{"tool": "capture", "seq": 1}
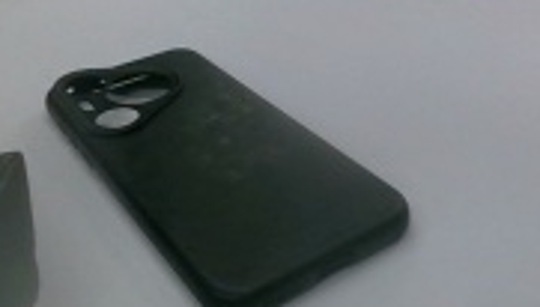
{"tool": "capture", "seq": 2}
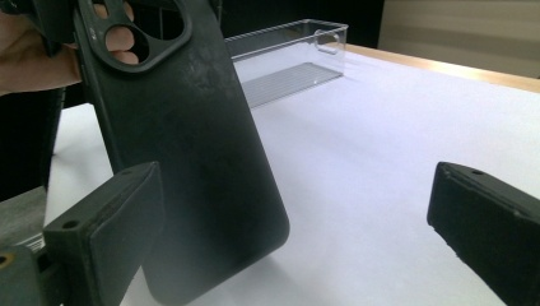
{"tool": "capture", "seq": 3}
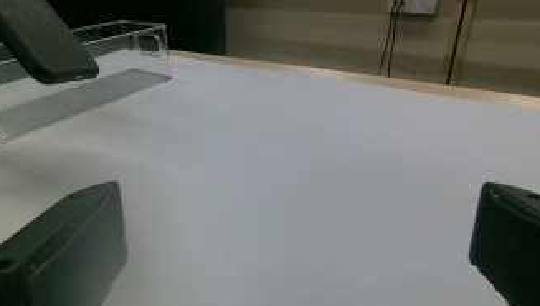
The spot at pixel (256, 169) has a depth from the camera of 292 millimetres.
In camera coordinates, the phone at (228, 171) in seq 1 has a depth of 235 millimetres.
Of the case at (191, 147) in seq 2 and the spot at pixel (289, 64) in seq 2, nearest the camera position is the case at (191, 147) in seq 2.
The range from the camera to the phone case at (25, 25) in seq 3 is 238 millimetres.
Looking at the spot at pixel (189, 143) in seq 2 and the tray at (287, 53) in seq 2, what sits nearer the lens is the spot at pixel (189, 143) in seq 2.
